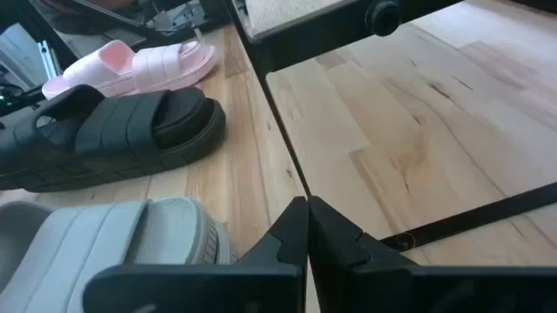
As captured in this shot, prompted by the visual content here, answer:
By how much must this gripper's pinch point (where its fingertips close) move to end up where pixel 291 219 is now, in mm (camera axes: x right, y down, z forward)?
(-7, -1, -26)

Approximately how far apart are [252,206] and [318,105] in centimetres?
13.5

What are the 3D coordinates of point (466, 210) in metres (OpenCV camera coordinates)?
(0.116, 0.033, 0.174)

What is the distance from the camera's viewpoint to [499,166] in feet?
0.62

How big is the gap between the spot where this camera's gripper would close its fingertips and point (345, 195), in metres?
0.11

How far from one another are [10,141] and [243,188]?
23.6 cm

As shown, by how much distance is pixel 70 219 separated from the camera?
19.9 cm

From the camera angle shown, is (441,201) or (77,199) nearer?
(441,201)

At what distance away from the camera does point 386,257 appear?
0.202 feet

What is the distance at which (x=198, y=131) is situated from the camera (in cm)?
29.0

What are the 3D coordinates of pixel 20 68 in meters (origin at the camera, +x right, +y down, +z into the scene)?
(-0.647, -0.225, 0.700)

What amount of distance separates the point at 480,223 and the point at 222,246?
158 mm

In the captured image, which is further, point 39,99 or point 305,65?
point 39,99

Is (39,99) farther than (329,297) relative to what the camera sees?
Yes

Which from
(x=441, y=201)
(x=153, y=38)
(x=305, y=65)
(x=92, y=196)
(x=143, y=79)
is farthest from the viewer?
(x=153, y=38)

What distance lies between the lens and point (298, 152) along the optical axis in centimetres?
26.0

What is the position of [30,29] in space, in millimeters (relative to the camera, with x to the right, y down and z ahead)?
(-520, -270, 586)

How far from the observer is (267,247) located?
66 mm

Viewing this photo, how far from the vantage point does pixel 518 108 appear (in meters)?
0.22

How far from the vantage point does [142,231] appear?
18.5 cm

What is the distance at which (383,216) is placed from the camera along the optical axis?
0.19 m

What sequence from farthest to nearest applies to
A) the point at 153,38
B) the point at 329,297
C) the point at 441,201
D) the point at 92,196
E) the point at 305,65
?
1. the point at 153,38
2. the point at 305,65
3. the point at 92,196
4. the point at 441,201
5. the point at 329,297

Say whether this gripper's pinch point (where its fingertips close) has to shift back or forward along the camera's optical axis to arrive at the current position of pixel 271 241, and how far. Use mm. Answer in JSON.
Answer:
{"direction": "back", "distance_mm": 40}

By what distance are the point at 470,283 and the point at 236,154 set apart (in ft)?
0.86

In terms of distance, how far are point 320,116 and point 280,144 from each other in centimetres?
5.1

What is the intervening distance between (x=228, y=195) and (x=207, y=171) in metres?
0.05

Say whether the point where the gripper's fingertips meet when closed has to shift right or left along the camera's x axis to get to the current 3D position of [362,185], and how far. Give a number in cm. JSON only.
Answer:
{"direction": "right", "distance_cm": 5.2}
